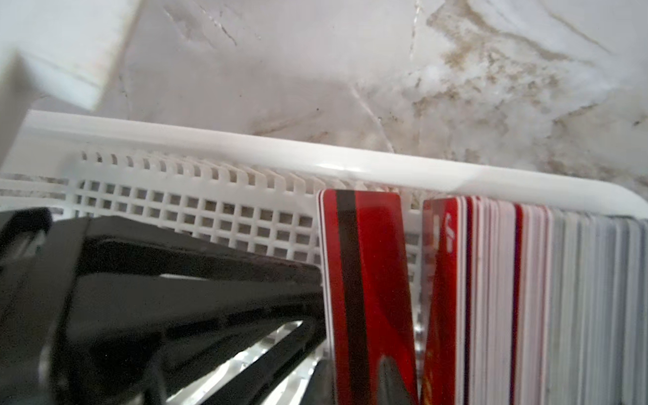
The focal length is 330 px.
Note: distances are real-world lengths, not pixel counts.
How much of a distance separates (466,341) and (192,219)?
135 mm

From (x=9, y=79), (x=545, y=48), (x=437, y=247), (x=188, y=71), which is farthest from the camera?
(x=188, y=71)

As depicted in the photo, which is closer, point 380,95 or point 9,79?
point 9,79

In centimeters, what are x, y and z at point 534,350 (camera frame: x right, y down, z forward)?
(5.3, 3.4, 7.9)

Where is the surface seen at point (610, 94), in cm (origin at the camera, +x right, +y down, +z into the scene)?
(11.7, -4.1, 12.2)

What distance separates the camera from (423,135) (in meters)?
0.142

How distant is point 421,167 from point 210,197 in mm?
106

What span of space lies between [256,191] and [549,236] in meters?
0.120

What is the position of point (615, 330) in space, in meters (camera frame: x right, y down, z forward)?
(0.071, 0.029, 0.074)

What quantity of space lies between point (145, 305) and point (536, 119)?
0.149 m

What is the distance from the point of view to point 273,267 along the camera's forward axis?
127 mm

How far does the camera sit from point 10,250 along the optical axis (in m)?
0.105

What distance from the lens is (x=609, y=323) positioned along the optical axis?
75 millimetres

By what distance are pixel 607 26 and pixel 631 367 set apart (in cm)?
12.3

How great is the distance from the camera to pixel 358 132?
5.88 inches

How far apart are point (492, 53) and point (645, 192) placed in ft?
0.261

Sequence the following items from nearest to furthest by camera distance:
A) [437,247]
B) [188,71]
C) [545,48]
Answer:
1. [437,247]
2. [545,48]
3. [188,71]

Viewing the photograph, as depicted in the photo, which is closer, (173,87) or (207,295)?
(207,295)

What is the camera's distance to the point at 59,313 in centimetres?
7.3

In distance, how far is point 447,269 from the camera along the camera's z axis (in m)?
0.087

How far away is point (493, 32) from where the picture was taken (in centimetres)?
13.4

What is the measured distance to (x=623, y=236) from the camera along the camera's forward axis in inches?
2.93
